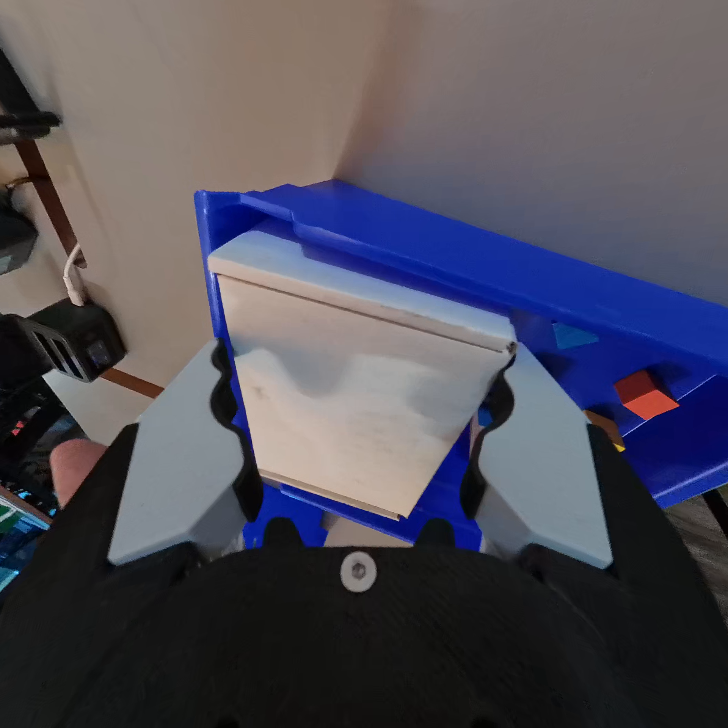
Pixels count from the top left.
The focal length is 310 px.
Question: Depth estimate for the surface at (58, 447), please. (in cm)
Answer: roughly 11.6cm

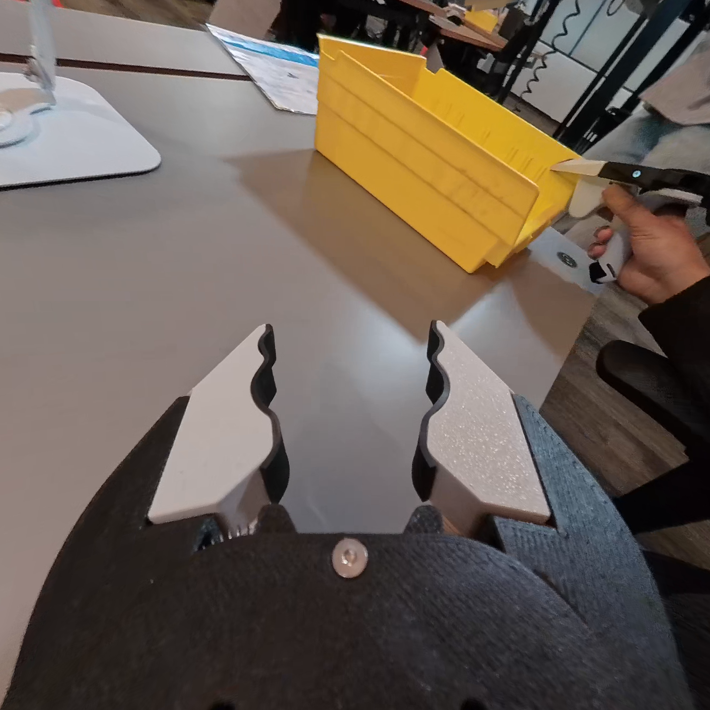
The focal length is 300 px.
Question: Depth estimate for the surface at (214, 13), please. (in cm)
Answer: roughly 184.2cm

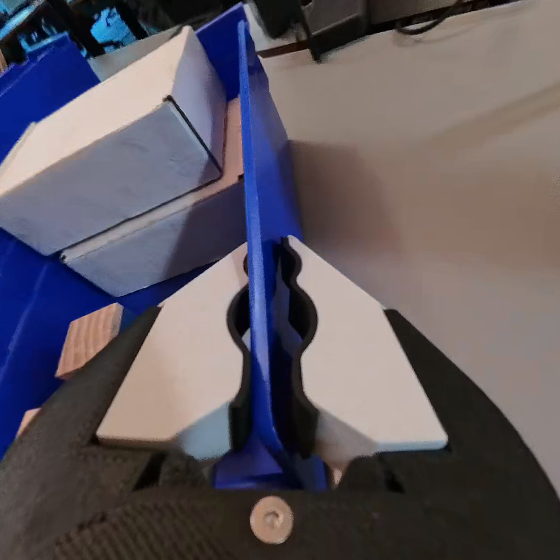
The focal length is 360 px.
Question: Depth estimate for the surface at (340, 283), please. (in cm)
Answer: roughly 10.4cm

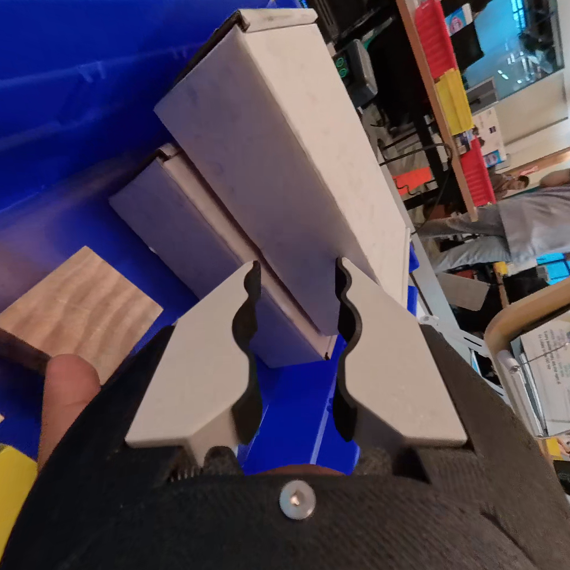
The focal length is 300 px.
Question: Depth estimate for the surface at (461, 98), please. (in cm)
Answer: roughly 144.9cm

